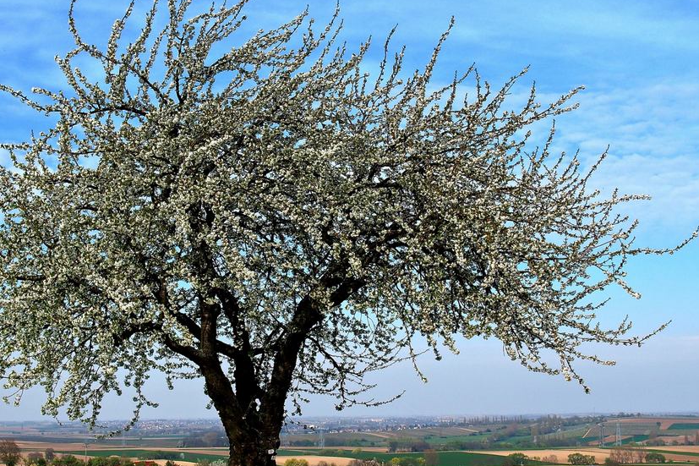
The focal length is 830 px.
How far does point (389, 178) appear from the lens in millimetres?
17363

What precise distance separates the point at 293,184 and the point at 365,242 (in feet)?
6.15

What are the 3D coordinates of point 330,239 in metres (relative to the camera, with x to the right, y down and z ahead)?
(-0.40, 0.14, 17.02)

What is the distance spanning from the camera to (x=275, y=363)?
17.7 metres

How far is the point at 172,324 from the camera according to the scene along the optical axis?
589 inches

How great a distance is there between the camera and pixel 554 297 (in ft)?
56.4

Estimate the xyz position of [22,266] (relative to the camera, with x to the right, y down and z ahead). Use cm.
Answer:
(-631, 65, 1580)

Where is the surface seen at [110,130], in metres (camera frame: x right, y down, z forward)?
(-4.62, -1.97, 15.99)

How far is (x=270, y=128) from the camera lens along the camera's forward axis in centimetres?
1686

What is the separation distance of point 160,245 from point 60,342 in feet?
9.14

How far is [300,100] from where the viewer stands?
17.1 meters

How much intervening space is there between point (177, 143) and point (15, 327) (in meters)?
4.74

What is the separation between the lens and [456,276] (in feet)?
56.9

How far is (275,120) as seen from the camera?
56.4 ft

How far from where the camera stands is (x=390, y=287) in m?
16.8

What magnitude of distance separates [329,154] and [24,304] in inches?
248

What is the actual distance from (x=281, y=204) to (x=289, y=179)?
0.72 metres

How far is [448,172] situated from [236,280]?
192 inches
